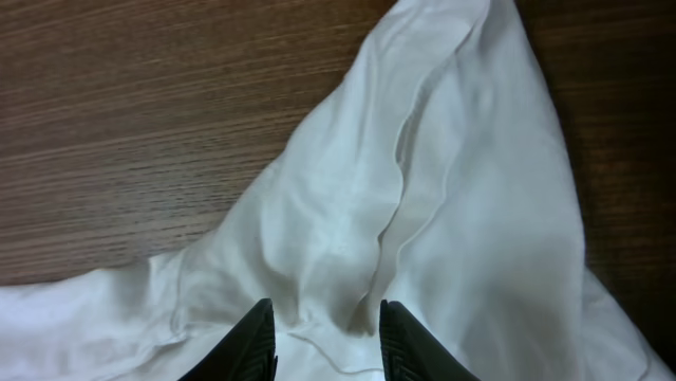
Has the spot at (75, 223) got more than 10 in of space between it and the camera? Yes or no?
no
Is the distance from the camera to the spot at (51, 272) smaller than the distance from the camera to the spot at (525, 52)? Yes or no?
no
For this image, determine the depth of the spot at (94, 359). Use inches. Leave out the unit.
6.1
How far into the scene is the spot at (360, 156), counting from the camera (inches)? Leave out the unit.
5.0
